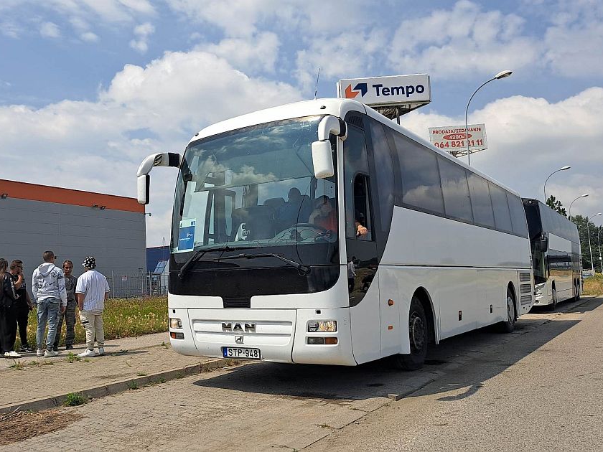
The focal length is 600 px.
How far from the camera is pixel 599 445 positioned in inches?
199

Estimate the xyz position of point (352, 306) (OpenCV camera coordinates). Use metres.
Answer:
(0.59, 0.95, 7.06)

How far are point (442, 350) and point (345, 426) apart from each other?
635cm

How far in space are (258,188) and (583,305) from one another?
74.0 feet

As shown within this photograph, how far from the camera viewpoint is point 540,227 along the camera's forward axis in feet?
67.8

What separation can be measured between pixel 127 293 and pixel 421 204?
1347 inches

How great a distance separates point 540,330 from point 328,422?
1107cm

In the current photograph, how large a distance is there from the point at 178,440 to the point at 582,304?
83.3 ft

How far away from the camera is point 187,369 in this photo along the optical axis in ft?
30.5

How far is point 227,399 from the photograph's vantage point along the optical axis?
24.2 feet

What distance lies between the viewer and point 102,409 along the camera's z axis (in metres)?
7.05

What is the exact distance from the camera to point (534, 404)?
670 cm

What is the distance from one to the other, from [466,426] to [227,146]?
456 cm

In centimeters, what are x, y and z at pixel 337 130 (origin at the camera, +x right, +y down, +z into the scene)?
(43, -112, 710)

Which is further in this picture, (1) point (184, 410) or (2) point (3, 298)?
(2) point (3, 298)

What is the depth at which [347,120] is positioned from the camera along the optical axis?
7.70 metres

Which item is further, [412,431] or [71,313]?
[71,313]

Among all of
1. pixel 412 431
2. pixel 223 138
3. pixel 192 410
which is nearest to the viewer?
pixel 412 431

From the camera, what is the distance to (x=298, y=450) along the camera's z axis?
203 inches

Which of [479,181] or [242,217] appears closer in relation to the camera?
[242,217]

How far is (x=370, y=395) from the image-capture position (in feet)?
24.4

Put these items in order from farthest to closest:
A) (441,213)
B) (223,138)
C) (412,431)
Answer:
1. (441,213)
2. (223,138)
3. (412,431)

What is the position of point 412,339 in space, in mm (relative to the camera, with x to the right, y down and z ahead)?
(1620, 1663, 8825)
